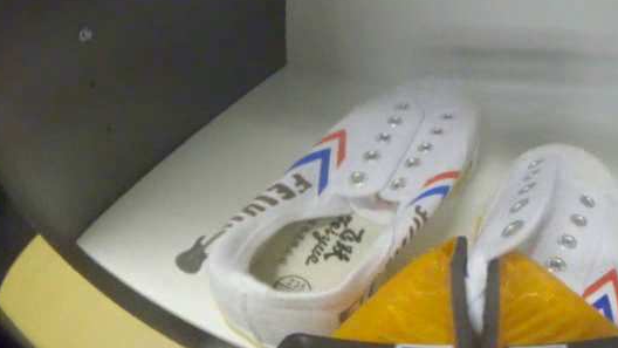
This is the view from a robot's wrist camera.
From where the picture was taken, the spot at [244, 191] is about 22.7 centimetres away.
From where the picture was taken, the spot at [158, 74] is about 23.7 centimetres away.
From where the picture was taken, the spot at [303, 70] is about 36.2 centimetres away.
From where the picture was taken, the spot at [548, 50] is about 24.5 centimetres away.
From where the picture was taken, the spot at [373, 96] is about 31.8 centimetres away.
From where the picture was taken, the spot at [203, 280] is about 17.7 centimetres away.
